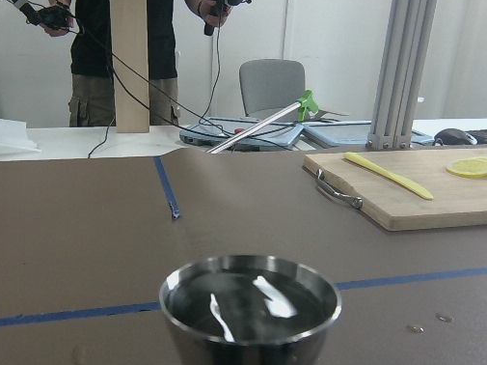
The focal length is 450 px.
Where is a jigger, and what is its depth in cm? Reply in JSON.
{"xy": [250, 317], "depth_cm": 19.1}
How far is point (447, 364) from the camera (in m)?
0.287
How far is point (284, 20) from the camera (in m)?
2.572
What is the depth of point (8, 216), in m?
0.486
